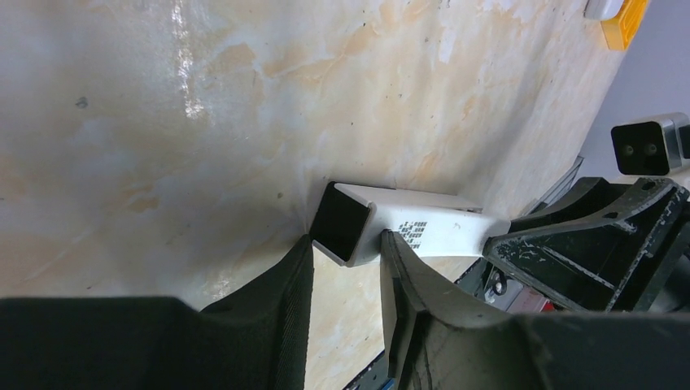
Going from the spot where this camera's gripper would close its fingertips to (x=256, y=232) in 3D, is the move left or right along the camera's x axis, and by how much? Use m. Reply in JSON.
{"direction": "left", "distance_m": 0.034}

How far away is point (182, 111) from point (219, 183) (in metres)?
0.025

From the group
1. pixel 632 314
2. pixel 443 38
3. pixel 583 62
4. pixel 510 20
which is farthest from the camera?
pixel 583 62

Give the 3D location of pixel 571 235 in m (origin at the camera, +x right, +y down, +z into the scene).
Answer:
(0.140, 0.025, 0.221)

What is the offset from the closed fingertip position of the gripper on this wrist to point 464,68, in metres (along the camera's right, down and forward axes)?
(0.061, -0.088, 0.040)

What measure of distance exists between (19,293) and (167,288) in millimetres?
36

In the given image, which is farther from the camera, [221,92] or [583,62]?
[583,62]

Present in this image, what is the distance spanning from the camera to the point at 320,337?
0.205m

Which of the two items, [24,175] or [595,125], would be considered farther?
[595,125]

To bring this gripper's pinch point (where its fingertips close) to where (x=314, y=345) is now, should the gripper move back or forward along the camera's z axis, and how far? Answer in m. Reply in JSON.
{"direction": "forward", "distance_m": 0.054}

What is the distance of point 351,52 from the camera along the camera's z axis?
12.4cm

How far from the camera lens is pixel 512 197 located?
1.331 ft

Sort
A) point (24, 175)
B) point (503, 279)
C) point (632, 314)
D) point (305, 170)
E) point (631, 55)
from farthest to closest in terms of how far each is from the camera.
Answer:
point (631, 55) > point (503, 279) > point (305, 170) > point (24, 175) > point (632, 314)

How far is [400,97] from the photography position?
158 millimetres

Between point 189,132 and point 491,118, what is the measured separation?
0.214m

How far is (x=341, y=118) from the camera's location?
0.443 ft

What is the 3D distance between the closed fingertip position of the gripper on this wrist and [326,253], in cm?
1.2

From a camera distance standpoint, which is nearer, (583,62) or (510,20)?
(510,20)

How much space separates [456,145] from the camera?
22.5 centimetres

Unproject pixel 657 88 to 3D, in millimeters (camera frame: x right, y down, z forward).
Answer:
(509, -178, 577)

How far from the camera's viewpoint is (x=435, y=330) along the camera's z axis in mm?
62

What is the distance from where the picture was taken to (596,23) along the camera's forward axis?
0.343 m

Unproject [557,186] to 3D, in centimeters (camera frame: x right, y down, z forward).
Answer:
(36.3, -1.5, 61.2)

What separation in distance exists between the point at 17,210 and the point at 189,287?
0.054m

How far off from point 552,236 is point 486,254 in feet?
0.139

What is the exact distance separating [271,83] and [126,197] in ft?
0.166

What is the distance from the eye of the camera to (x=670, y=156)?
242 mm
